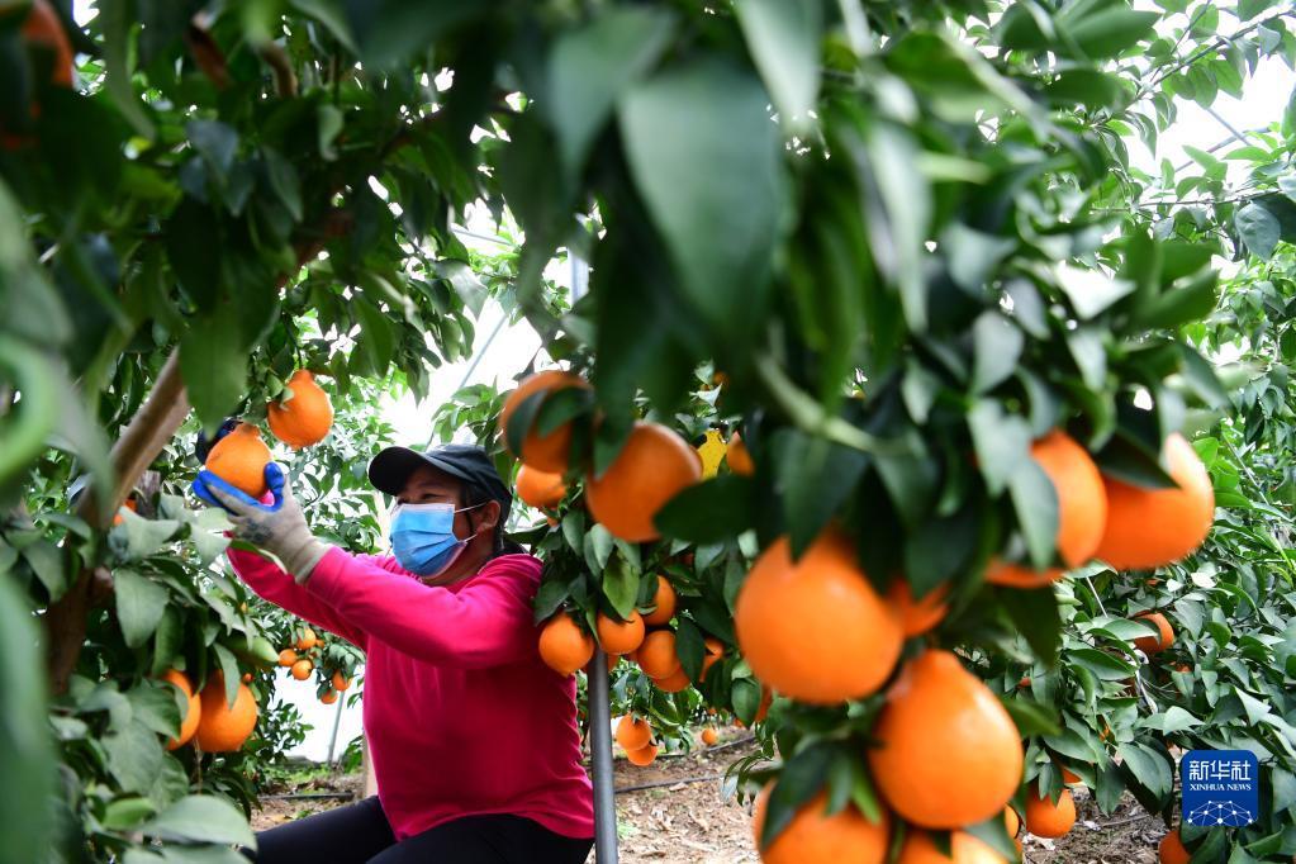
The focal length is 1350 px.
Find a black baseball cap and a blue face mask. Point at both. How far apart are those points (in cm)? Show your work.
Black baseball cap: pixel (444, 461), depth ≈ 228.8 cm
Blue face mask: pixel (427, 537), depth ≈ 225.4 cm
Offset across the image ≈ 12.9 cm
Depth offset = 228.8 − 225.4 = 3.4 cm
Total distance = √(offset across the image² + depth offset²) = √(12.9² + 3.4²) = 13.3 cm
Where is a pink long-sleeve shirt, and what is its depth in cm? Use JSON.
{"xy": [450, 688], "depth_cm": 221.4}
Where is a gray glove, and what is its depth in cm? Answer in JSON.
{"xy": [270, 521], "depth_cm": 196.0}
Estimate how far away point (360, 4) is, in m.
0.977
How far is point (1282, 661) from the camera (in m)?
2.150
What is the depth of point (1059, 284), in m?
1.089
